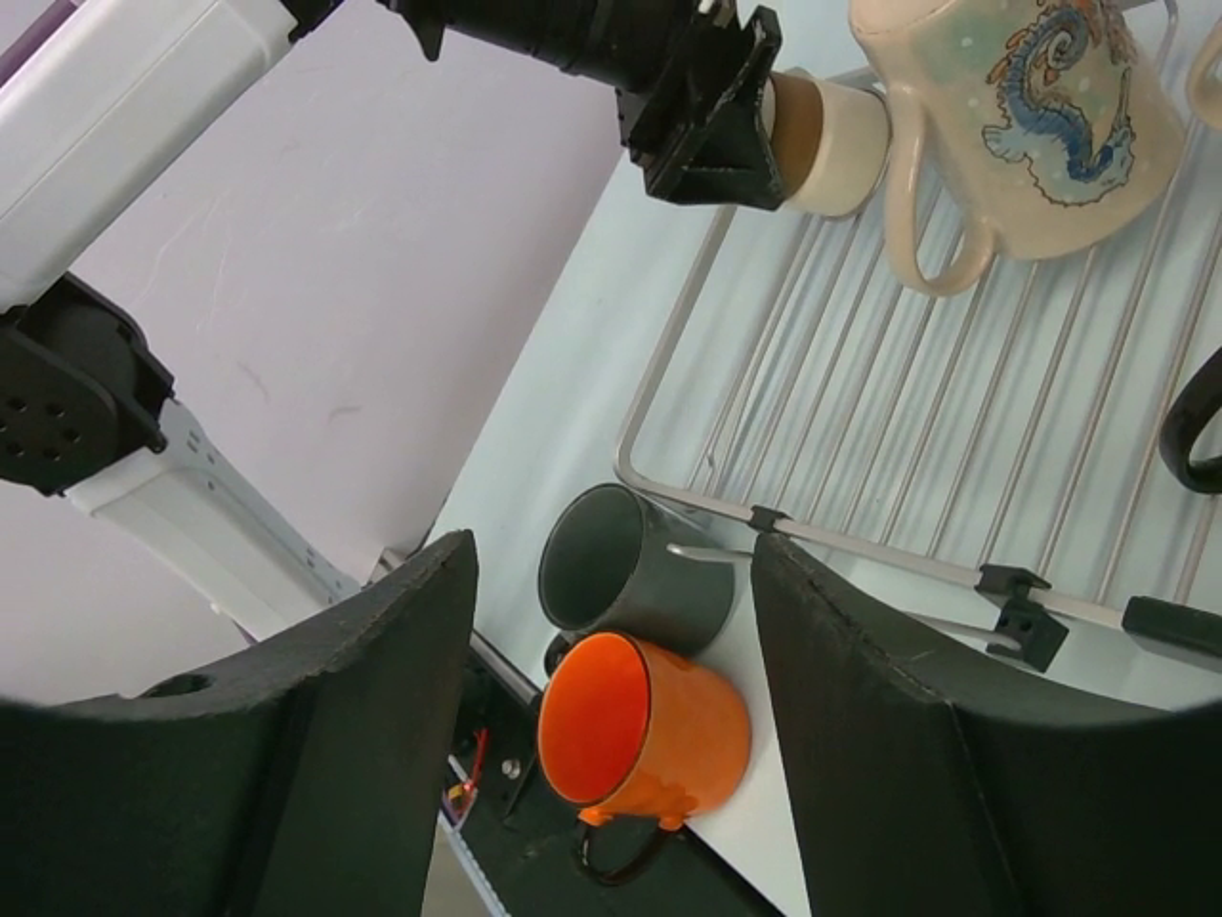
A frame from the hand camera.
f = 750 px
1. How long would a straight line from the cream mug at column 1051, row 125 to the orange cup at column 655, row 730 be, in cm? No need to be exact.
31 cm
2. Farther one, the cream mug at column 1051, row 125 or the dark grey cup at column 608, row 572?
The dark grey cup
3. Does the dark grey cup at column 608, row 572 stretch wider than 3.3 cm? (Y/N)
Y
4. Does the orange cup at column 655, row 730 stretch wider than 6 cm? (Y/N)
Y
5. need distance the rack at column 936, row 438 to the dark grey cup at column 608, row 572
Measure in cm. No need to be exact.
21 cm
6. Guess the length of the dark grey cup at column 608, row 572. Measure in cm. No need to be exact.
12 cm
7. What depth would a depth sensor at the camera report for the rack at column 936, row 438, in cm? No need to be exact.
40 cm
